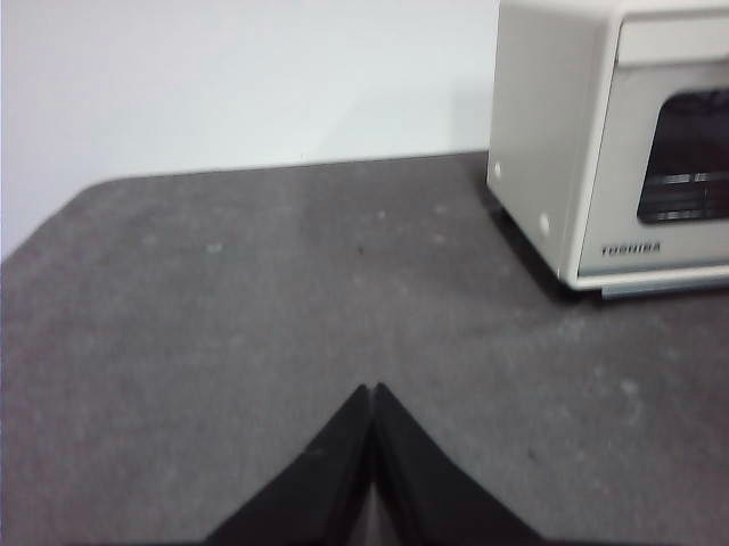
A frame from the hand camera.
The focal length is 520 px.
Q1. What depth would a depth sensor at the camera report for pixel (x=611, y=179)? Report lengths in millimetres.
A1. About 327 mm

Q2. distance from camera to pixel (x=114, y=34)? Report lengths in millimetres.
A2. About 633 mm

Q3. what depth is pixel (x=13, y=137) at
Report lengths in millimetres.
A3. About 678 mm

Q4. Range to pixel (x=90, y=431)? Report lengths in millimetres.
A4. About 307 mm

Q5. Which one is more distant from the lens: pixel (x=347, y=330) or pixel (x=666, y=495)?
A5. Pixel (x=347, y=330)

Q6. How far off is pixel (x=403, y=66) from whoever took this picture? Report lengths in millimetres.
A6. About 685 mm

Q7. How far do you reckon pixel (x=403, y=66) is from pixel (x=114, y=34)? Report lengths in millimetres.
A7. About 360 mm

